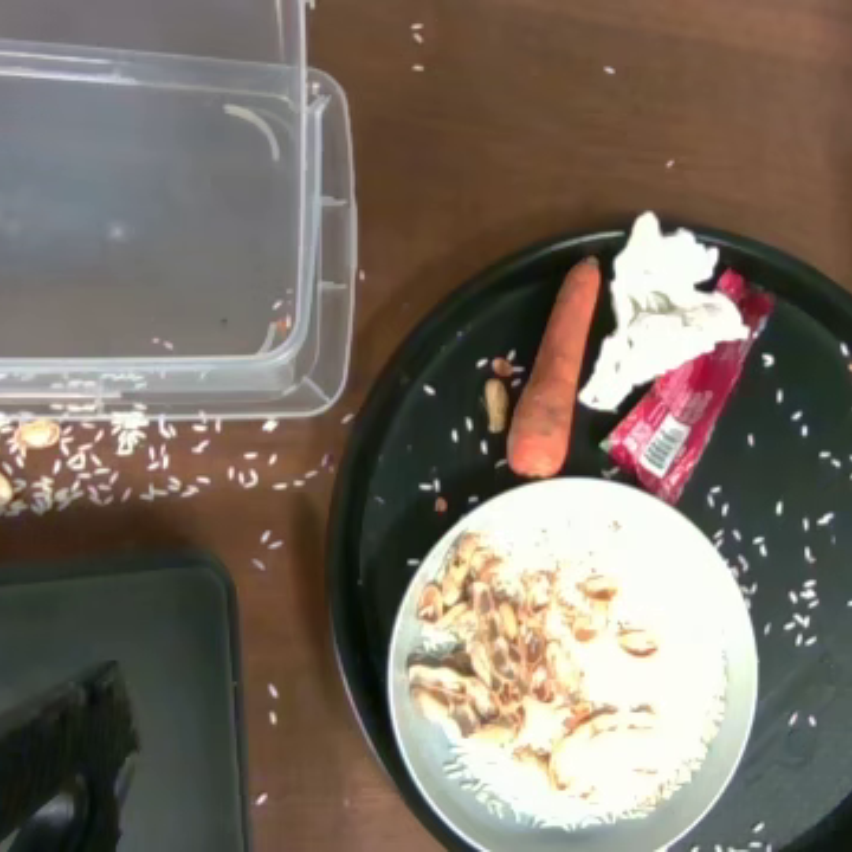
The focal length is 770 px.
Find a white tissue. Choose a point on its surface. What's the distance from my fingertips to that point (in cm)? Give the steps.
Where the fingertips would meet: at (507, 699), depth: about 9.5 cm
White tissue: at (680, 320), depth: about 40.4 cm
Forward = object depth - fingertip depth = 40.4 - 9.5 = 30.9 cm
Right of the fingertips: about 8.8 cm
Down from the fingertips: about -9.0 cm
Total distance = sqrt(forward^2 + right^2 + down^2) = sqrt(30.9^2 + 8.8^2 + (-9.0)^2) = 33.4 cm
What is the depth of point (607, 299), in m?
0.427
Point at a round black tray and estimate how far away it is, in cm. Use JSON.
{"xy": [805, 801], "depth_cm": 40.7}
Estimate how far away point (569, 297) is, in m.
0.409
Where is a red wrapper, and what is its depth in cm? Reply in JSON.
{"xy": [659, 441], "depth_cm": 41.4}
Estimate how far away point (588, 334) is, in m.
0.421
